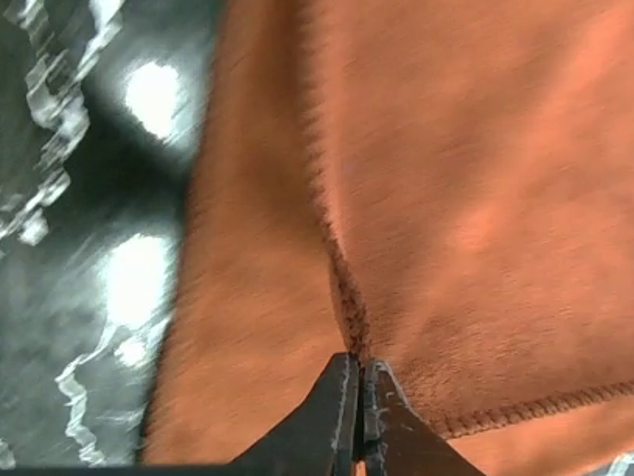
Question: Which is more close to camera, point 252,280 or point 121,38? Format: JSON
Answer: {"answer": "point 121,38"}

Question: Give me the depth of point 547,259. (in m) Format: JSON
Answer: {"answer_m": 0.229}

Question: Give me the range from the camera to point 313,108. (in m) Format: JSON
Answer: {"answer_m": 0.184}

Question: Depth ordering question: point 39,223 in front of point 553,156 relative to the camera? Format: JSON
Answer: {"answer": true}

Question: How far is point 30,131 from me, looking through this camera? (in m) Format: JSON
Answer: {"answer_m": 0.158}

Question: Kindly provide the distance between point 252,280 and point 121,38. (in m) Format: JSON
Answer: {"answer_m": 0.078}

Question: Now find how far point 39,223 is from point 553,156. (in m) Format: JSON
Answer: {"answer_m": 0.171}

